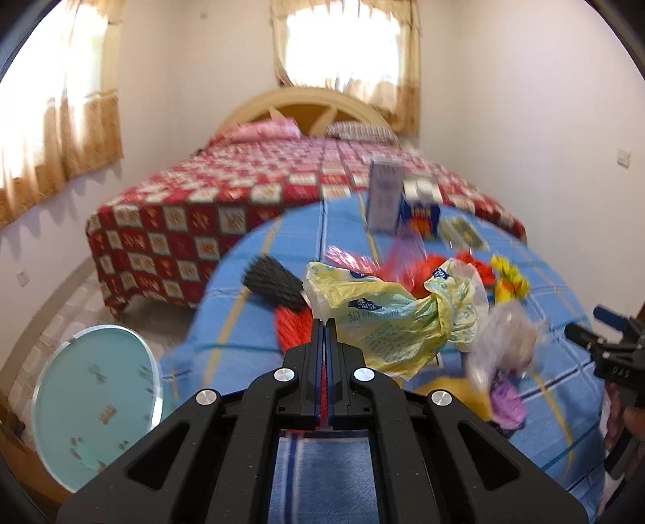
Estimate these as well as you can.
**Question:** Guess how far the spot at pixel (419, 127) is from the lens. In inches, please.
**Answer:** 88.0 inches

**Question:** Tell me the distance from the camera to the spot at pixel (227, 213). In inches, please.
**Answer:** 25.8 inches

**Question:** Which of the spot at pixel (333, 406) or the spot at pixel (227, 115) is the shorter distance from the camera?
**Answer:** the spot at pixel (333, 406)

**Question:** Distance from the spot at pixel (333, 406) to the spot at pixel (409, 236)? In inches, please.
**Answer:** 15.3 inches

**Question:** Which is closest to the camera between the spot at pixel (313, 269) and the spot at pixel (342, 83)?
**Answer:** the spot at pixel (313, 269)

